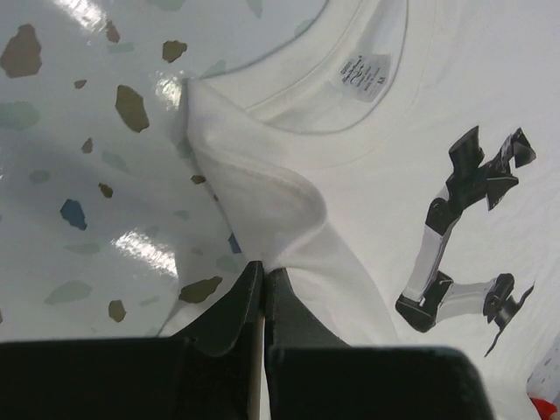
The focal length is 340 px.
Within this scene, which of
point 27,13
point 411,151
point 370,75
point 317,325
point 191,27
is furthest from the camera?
point 411,151

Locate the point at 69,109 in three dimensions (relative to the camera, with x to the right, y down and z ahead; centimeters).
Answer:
(-9.2, -4.4, 14.4)

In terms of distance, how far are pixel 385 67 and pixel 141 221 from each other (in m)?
0.174

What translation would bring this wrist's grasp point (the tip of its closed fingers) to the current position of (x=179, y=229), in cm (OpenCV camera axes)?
(-4.9, -1.5, 3.7)

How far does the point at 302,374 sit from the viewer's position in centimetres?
3.2

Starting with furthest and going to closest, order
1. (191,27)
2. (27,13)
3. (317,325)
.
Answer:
(191,27) > (27,13) > (317,325)

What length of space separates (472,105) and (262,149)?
0.614ft

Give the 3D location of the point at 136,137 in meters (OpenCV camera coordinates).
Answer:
(-0.071, -0.035, 0.160)

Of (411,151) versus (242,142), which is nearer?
(242,142)

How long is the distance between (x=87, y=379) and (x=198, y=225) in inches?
6.36

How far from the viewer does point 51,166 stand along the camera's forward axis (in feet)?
0.483

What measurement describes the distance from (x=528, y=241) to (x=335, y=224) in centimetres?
30.2

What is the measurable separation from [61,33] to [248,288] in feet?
0.414

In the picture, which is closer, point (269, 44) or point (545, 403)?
point (269, 44)

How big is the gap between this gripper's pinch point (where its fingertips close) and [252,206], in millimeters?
49

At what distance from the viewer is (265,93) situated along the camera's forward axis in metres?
0.184

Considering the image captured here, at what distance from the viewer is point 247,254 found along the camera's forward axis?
0.205 meters

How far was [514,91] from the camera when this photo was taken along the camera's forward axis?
292 millimetres

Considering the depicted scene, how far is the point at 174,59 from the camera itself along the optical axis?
157 millimetres

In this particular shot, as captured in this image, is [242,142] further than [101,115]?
Yes

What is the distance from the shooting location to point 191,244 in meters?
0.191

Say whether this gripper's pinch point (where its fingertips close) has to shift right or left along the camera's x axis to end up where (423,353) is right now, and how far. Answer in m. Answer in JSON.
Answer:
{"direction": "right", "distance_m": 0.022}

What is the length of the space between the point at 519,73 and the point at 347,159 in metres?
0.189

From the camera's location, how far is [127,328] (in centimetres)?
18.8

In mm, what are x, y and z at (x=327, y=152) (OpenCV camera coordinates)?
(26, -38, 215)

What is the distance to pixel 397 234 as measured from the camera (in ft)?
0.904

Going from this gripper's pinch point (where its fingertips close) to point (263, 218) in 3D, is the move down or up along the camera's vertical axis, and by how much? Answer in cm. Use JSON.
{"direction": "up", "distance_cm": 2.1}
